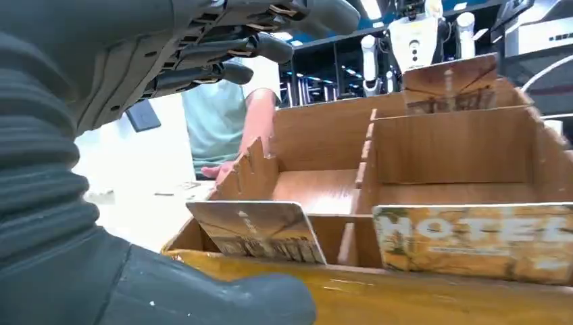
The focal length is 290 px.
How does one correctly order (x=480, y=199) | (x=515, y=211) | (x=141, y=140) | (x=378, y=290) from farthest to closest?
(x=141, y=140)
(x=480, y=199)
(x=378, y=290)
(x=515, y=211)

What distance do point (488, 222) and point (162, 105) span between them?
2.122 feet

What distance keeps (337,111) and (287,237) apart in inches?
6.07

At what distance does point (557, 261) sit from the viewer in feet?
0.290

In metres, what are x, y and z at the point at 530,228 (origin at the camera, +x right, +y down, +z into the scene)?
(0.071, 0.019, 0.084)

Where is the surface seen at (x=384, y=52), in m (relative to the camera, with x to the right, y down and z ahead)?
(0.618, -0.699, 1.832)

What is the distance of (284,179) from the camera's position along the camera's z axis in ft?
0.895

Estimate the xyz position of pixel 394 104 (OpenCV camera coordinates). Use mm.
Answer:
(89, -48, 237)

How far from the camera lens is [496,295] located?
97 millimetres

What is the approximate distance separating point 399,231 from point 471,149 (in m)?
0.141

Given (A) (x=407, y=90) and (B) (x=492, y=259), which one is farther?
(A) (x=407, y=90)

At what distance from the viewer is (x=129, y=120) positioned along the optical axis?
20.18 inches

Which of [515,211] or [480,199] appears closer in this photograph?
[515,211]

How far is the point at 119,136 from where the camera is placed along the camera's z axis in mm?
540

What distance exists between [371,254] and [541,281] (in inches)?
2.51

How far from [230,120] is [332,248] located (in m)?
0.790

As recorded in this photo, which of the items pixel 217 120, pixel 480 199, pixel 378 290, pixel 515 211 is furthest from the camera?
pixel 217 120

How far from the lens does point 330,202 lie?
227mm

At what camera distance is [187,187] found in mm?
630

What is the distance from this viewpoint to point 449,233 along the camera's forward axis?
92 mm

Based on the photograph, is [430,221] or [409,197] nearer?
[430,221]

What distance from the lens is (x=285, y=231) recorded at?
0.402ft

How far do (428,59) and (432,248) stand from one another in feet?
6.004
